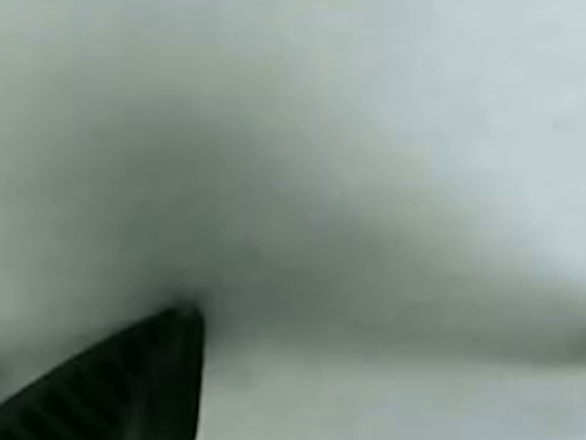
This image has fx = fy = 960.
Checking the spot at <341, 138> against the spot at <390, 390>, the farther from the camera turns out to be the spot at <390, 390>.
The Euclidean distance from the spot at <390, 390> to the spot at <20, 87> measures 0.076 m.
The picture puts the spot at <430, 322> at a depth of 0.136 m.
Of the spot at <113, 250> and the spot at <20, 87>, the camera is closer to the spot at <20, 87>.
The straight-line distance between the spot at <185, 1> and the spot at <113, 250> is 0.040 m.
